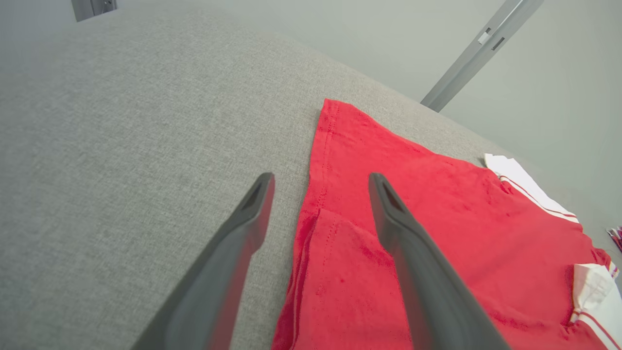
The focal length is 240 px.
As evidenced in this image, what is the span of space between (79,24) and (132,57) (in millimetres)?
80

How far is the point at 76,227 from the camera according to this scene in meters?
0.126

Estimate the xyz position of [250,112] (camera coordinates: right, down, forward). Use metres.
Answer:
(-0.058, -0.051, 0.225)

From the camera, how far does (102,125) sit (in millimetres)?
166

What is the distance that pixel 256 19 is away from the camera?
63.4cm

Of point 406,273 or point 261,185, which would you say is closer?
point 406,273

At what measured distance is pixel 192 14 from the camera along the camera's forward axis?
12.52 inches

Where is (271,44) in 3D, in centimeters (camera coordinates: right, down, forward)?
(-5.7, -17.3, 33.5)

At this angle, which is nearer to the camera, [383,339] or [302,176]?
[383,339]

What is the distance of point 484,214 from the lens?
0.255 meters

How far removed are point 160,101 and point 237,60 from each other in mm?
112

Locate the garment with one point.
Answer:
(437,233)

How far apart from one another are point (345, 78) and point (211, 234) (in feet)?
0.949

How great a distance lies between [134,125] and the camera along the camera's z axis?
17.5cm

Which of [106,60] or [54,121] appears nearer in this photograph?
[54,121]

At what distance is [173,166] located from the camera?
0.165 meters

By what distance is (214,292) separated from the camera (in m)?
0.059

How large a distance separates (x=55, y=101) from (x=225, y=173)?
5.45 inches
